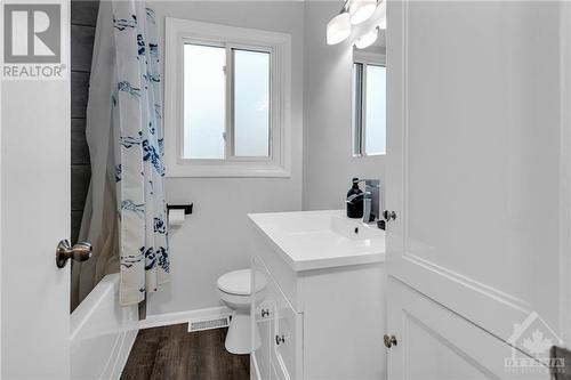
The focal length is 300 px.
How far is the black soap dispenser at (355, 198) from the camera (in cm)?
144.5
